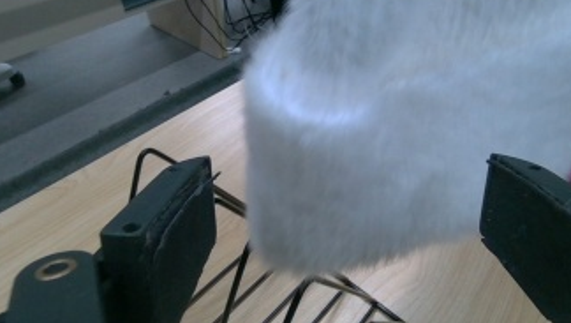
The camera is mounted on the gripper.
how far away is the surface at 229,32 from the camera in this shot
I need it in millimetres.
1933 millimetres
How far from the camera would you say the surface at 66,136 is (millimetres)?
1420 millimetres
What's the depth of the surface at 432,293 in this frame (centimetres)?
33.7 centimetres
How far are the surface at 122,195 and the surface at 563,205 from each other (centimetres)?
43.2 centimetres
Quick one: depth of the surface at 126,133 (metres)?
1.446 metres
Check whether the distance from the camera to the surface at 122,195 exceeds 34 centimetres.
Yep
